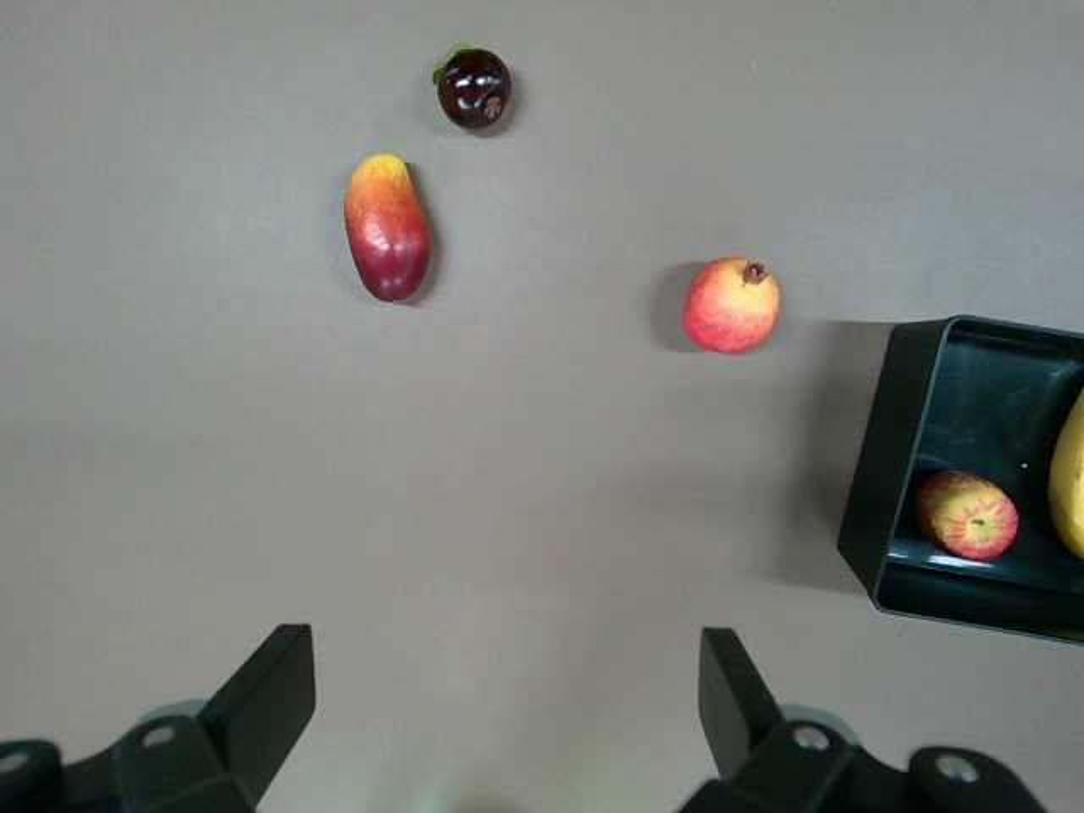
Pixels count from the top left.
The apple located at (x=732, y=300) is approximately 0.072 m in width.
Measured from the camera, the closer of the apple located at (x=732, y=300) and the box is the apple.
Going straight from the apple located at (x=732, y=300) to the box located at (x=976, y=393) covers 0.267 m.
